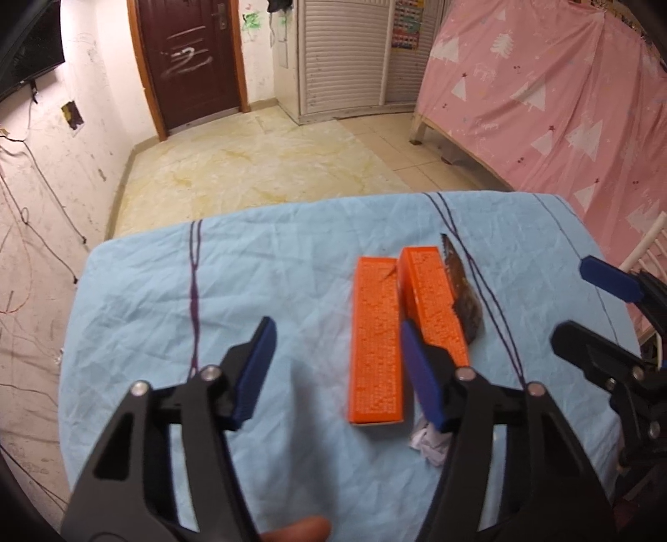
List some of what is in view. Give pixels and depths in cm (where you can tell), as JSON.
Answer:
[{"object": "crumpled white paper", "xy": [427, 444], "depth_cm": 9.7}, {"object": "pink curtain", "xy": [563, 104]}, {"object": "dark brown snack wrapper", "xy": [465, 300], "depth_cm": 12.4}, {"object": "tiled floor", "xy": [259, 167], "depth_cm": 146.9}, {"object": "blue cloth", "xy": [167, 300], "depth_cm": 14.7}]

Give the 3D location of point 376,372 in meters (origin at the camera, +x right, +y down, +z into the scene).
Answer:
(0.018, 0.050, 0.111)

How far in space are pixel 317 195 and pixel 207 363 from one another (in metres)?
1.271

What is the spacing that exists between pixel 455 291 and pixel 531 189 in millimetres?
1343

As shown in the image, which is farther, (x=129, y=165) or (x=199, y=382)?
(x=129, y=165)

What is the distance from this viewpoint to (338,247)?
7.06 inches

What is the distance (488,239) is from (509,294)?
2.14 inches

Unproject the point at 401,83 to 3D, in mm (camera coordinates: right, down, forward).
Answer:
(574, -1618, 1842)

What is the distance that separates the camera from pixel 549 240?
7.93 inches

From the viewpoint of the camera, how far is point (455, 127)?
1.309 meters

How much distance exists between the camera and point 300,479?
3.77 inches

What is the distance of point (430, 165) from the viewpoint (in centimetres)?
156.9

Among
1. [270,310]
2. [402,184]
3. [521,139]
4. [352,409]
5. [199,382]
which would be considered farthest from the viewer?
[402,184]

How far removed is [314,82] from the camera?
5.098 ft

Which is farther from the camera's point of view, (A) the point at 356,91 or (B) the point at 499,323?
(A) the point at 356,91

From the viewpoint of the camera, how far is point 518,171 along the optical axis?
1048 millimetres

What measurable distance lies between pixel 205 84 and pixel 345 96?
4.073 feet

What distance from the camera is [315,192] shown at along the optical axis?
1.341 metres
